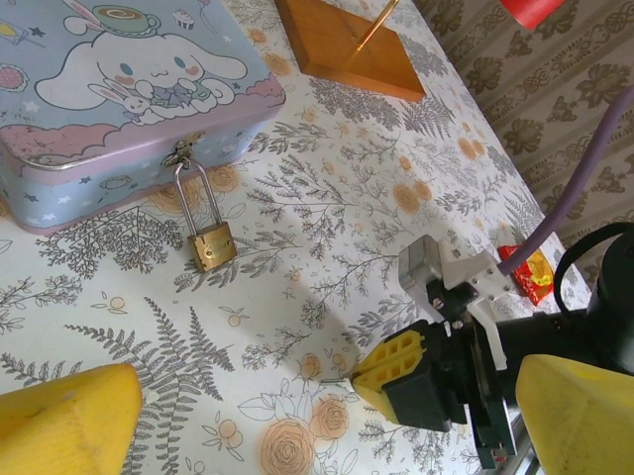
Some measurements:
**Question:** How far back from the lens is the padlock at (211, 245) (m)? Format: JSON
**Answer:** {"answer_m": 0.256}

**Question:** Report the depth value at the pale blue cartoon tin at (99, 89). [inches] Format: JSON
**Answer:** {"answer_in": 7.6}

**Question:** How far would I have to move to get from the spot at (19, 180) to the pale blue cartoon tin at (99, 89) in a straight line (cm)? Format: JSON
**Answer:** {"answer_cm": 5.9}

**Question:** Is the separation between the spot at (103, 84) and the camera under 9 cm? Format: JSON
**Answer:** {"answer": false}

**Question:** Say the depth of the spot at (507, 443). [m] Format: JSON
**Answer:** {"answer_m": 0.218}

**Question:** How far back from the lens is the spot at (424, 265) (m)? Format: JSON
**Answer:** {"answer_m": 0.217}

